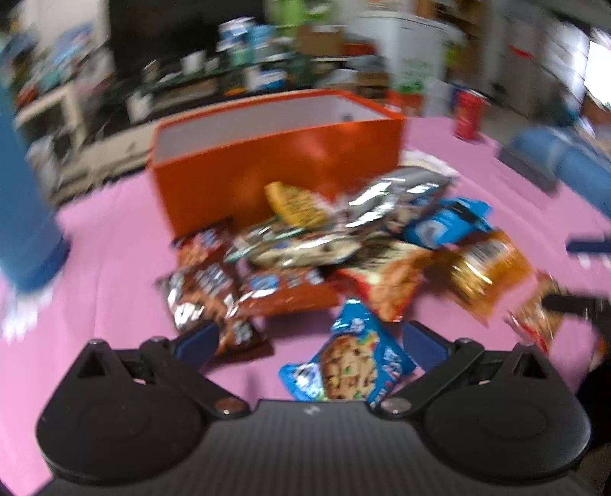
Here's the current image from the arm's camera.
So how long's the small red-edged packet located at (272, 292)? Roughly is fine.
Probably 6 centimeters.
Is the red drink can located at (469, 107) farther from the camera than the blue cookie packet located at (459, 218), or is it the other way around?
The red drink can, it's more distant.
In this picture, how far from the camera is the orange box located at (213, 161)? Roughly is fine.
Close to 23 centimeters.
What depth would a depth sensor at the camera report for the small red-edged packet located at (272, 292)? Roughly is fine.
It's 19 centimeters away.
